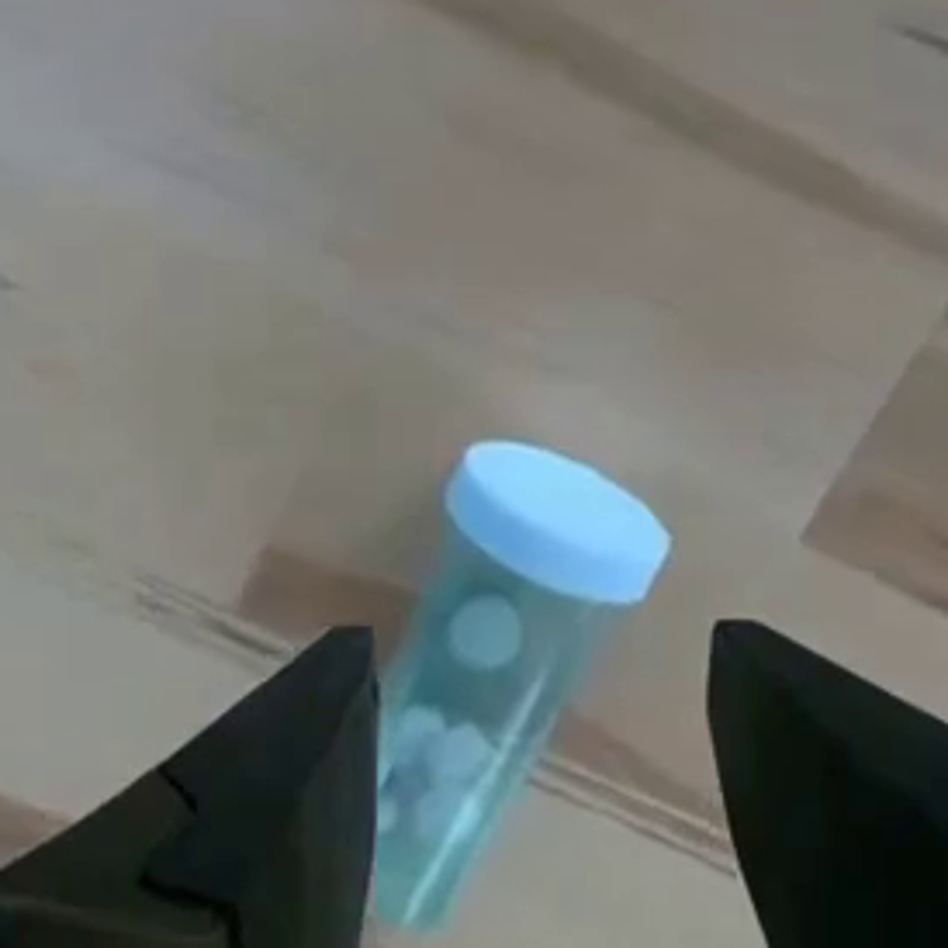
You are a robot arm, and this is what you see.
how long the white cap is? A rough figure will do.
3 cm
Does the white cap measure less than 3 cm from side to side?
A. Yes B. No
A
